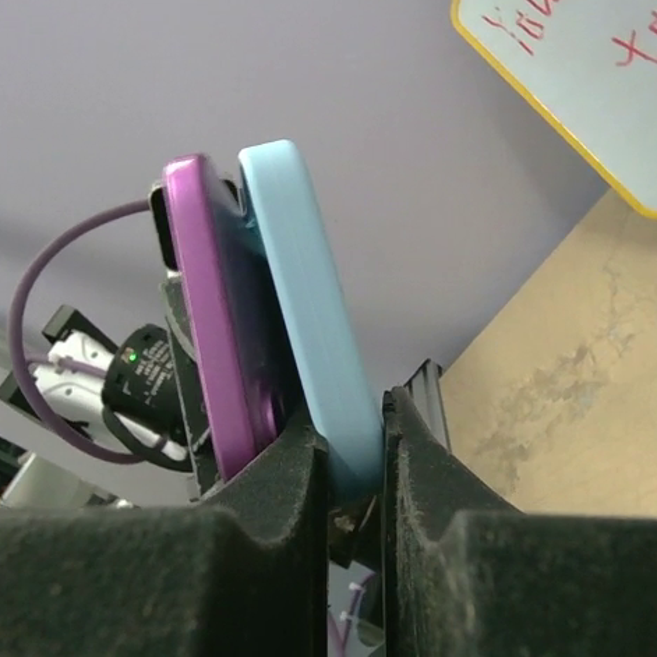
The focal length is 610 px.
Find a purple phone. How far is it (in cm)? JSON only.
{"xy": [232, 300], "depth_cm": 11.3}
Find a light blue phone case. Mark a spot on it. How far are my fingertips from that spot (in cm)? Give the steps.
Where the fingertips would meet: at (357, 399), depth ≈ 15.0 cm
Light blue phone case: at (276, 182), depth ≈ 11.7 cm
Ahead = object depth − fingertip depth = 11.7 − 15.0 = -3.3 cm
Right of the fingertips ≈ -1.5 cm
Down from the fingertips ≈ -4.5 cm
Straight-line distance = √(ahead² + right² + down²) = √((-3.3)² + (-1.5)² + (-4.5)²) = 5.8 cm
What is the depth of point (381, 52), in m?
0.617
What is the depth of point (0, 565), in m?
0.033
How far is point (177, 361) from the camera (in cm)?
25.6
